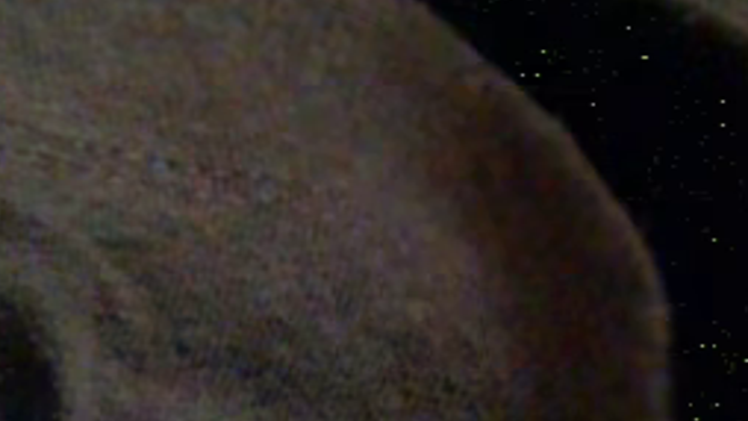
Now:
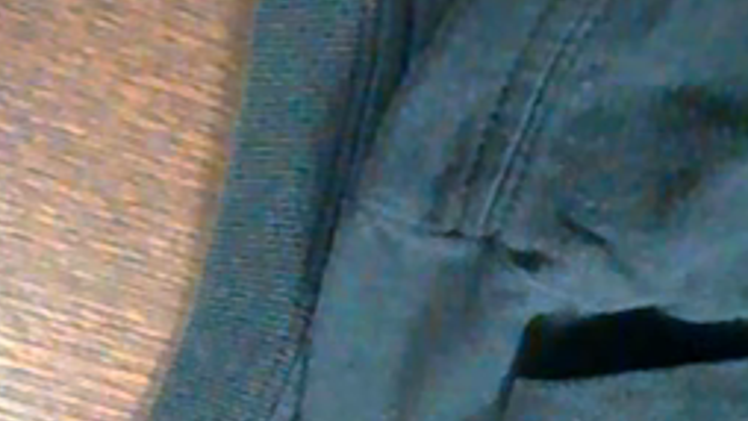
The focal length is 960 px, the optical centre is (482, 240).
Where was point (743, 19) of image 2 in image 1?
out of view
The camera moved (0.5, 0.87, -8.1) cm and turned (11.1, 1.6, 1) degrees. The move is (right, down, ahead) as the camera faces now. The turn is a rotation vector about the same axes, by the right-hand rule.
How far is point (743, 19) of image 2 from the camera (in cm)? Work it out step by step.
Same point in image 1: out of view, so can't triangulate
Estimated depth: about 14.2 cm
